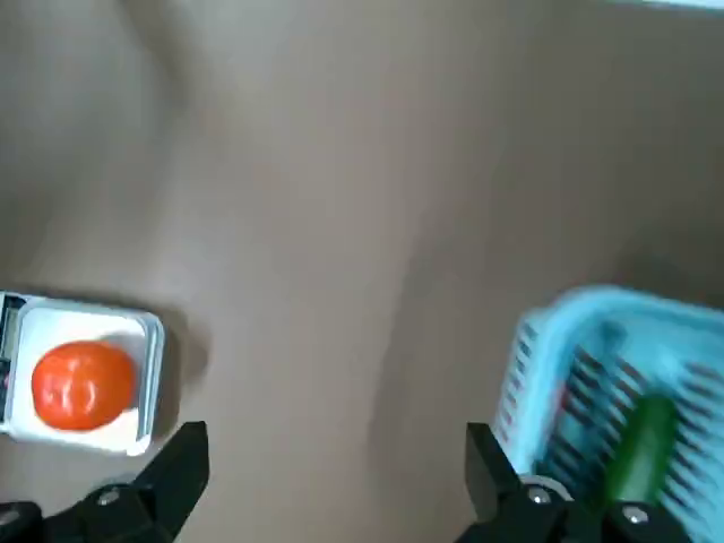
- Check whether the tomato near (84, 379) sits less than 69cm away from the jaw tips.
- yep
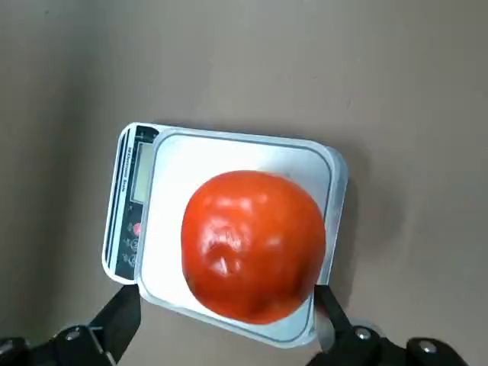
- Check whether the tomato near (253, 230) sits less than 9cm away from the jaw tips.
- yep
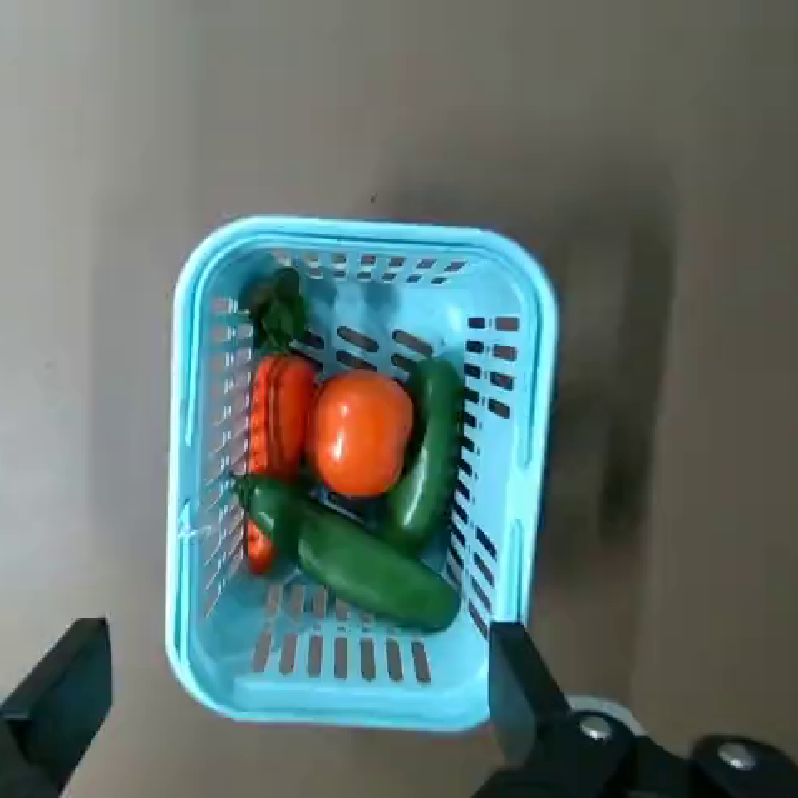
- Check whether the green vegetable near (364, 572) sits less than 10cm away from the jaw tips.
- nope
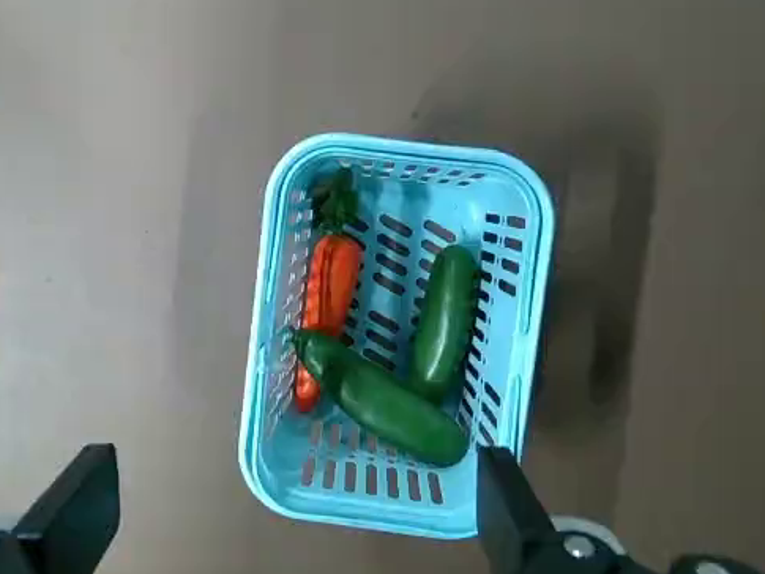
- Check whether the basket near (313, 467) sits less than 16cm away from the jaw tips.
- nope
